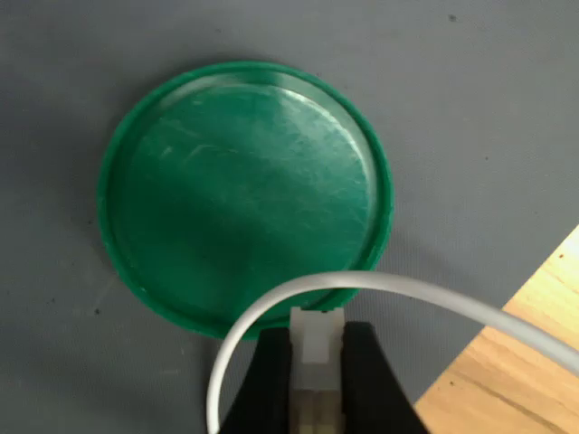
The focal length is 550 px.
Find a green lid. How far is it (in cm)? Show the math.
Location: (246, 181)
Edge pixels: (106, 249), (371, 127)
Size in pixels = sqrt((371 - 106)^2 + (249 - 127)^2) = 292 px
True size: about 9.0 cm
Depth = focal length * true size / size in pixels = 550 * 9.0 / 292 = 17.0 cm
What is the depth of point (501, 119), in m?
0.171
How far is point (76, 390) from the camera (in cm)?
19.6
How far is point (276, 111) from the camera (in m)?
0.164
